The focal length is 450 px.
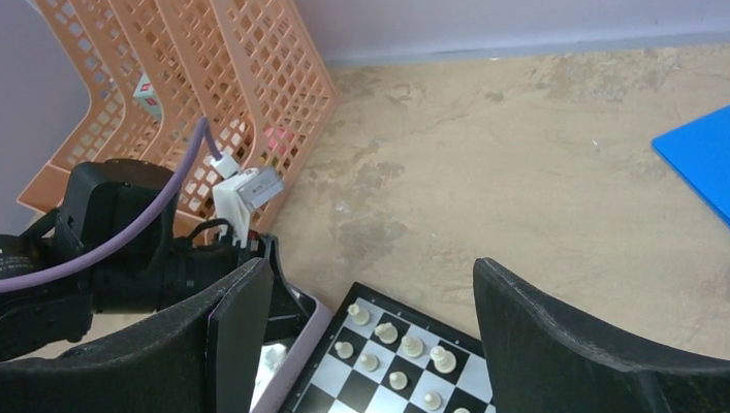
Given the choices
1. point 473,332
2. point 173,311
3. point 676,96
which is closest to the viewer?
point 173,311

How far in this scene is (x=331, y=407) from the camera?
416 millimetres

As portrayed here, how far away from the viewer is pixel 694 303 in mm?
383

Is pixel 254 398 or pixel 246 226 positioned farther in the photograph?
pixel 254 398

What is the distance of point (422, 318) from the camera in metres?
0.433

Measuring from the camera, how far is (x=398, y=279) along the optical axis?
480 millimetres

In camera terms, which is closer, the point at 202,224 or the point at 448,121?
the point at 202,224

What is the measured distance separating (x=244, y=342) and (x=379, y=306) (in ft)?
1.136

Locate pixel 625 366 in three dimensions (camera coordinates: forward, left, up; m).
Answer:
(0.060, -0.036, -0.022)

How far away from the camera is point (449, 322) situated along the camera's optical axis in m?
0.440

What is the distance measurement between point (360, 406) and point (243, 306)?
1.093ft

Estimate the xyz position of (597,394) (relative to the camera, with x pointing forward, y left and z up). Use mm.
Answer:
(66, -35, -29)

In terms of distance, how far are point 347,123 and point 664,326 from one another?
0.433 m

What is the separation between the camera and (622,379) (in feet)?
0.193

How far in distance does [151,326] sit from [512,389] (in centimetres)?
8.2

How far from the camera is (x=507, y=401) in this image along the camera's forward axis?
11.0 centimetres

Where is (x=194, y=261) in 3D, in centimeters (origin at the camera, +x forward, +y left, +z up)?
(37.5, 14.2, -4.6)

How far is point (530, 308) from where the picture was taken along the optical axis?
0.096 m

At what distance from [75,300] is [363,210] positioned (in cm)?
31.1

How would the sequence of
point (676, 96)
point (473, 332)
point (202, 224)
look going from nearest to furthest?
point (202, 224)
point (473, 332)
point (676, 96)

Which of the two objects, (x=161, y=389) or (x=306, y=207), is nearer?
(x=161, y=389)

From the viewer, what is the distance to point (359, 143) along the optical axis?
1.954 ft

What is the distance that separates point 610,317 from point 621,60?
323 mm
